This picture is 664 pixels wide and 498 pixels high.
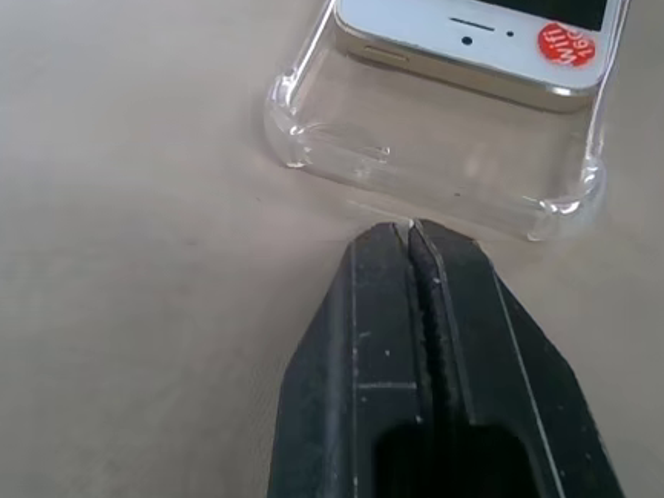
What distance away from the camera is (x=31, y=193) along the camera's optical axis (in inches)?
4.39

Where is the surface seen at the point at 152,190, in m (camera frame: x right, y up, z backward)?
(-0.033, 0.011, -0.111)

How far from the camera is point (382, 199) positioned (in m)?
0.112

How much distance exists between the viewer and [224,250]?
4.16 inches

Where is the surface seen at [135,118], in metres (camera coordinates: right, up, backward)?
(-0.039, 0.026, -0.119)

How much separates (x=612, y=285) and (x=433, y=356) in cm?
5.2

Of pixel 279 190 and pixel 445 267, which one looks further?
pixel 279 190

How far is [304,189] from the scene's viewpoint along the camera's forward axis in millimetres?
113

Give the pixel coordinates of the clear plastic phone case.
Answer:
(439, 170)

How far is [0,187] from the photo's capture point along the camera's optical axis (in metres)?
0.112

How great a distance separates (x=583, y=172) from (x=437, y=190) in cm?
2.8

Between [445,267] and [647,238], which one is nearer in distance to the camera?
[445,267]

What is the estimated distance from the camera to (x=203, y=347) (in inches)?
3.84

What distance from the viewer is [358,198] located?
0.112 meters

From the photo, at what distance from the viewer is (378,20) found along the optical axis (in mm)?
117

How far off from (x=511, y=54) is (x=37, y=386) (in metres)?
0.101

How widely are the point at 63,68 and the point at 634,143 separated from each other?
0.384ft
